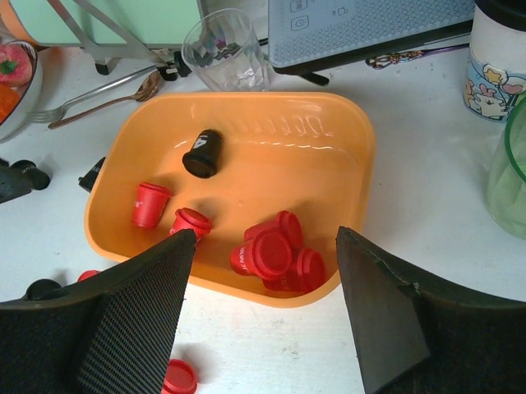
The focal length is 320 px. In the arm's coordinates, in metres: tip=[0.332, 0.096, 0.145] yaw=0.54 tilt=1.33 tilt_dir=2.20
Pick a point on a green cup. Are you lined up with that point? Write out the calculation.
Green cup: at (506, 185)
Spot straight below the gripper: (308, 279)
Gap right in the picture: about 0.127 m
Gap up in the picture: about 0.037 m
Picture right, in the arm's axes = (cos(yaw), sin(yaw)) = (cos(0.54), sin(0.54)) = (0.858, 0.514)
Picture up, in the arm's axes = (-sin(yaw), cos(yaw)) = (-0.514, 0.858)
Move = gap right * picture right + gap up * picture up = 0.127 * (0.858, 0.514) + 0.037 * (-0.514, 0.858) = (0.090, 0.097) m
Target = tip + move = (0.332, 0.096) + (0.090, 0.097) = (0.422, 0.193) m
Distance to move = sqrt(0.090^2 + 0.097^2) = 0.132 m
Lined up (within 0.02 m)? 0.132 >= 0.02, so no
